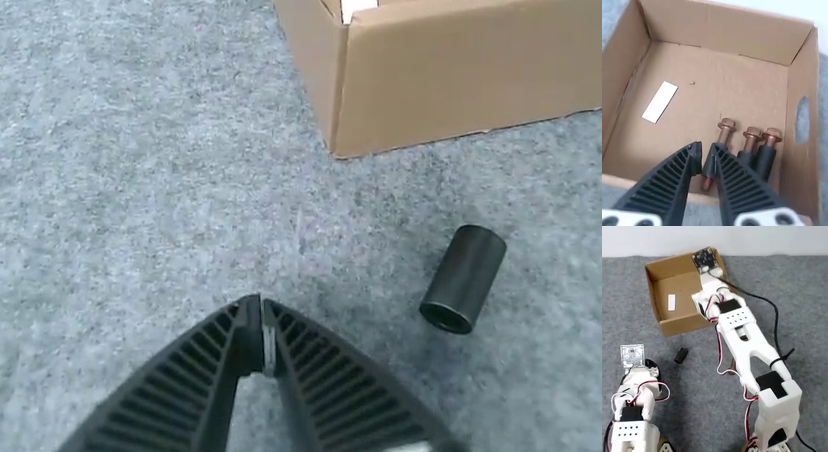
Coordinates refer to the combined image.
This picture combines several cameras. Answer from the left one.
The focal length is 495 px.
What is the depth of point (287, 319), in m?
0.120
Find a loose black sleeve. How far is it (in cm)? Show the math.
Location: (465, 280)
Edge pixels: (441, 328), (487, 230)
Apparent size = sqrt((487 - 441)^2 + (328 - 230)^2) = 108 px
True size: about 3.7 cm
Distance = focal length * true size / apparent size = 495 * 3.7 / 108 = 17.0 cm
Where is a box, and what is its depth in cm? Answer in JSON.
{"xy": [471, 65], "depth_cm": 17.2}
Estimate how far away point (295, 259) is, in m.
0.182
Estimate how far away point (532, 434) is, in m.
0.155
